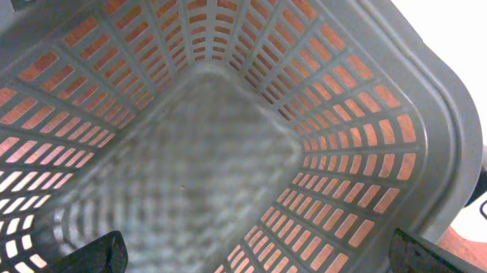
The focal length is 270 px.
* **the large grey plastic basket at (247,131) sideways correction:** 0.8 inches to the left
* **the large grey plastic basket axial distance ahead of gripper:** 12.5 inches
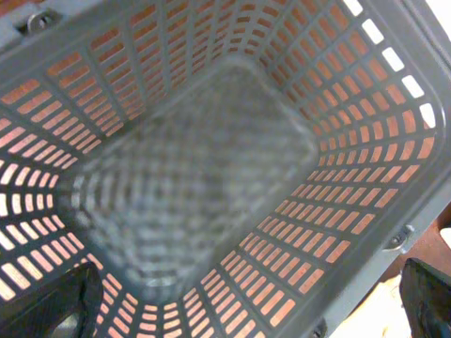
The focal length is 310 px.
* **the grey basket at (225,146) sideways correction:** 1.7 inches to the left
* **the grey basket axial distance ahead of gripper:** 14.4 inches
